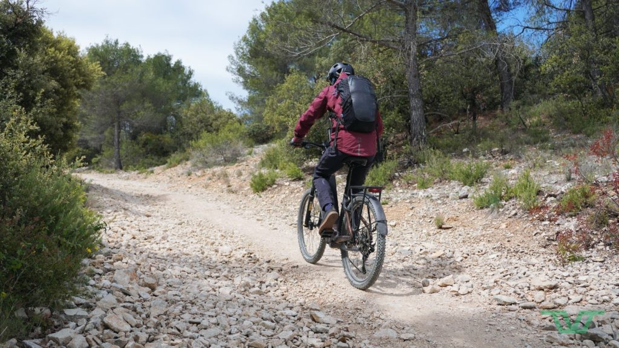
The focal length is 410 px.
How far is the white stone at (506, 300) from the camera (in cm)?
383.9
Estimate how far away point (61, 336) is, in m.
2.598
